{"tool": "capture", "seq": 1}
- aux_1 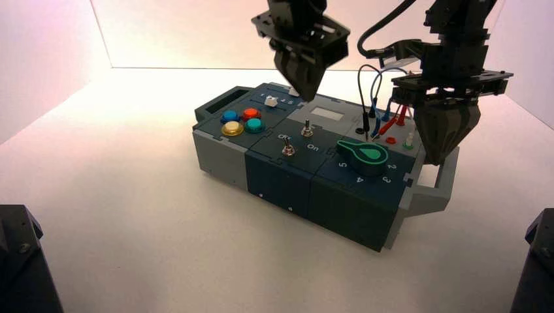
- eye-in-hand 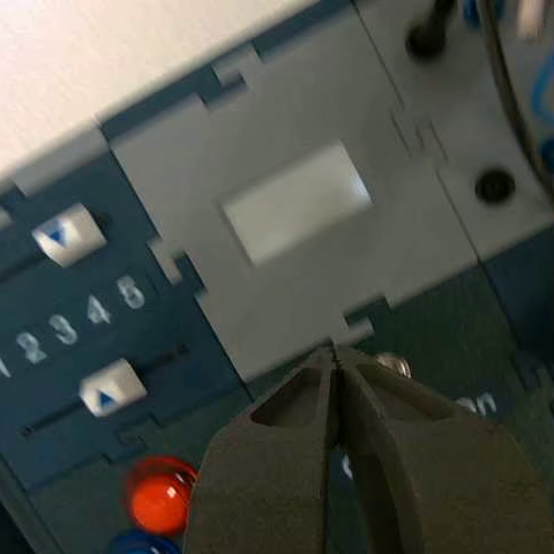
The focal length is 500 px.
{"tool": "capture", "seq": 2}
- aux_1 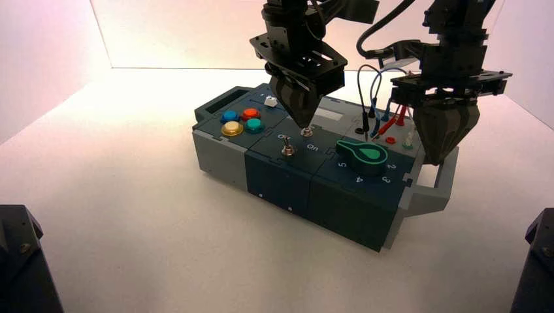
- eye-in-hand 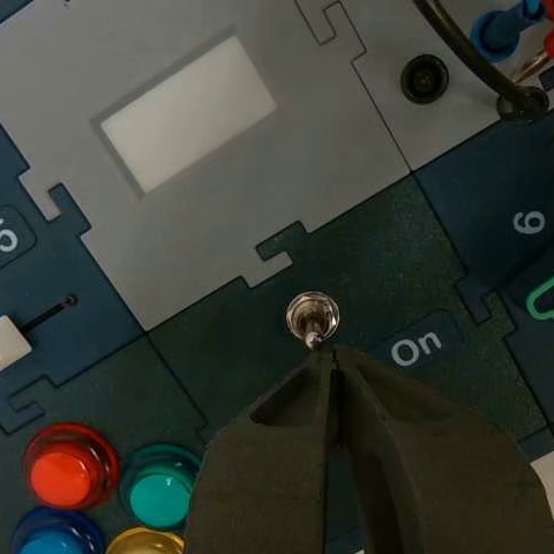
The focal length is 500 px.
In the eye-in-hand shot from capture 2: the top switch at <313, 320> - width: 1.8 centimetres
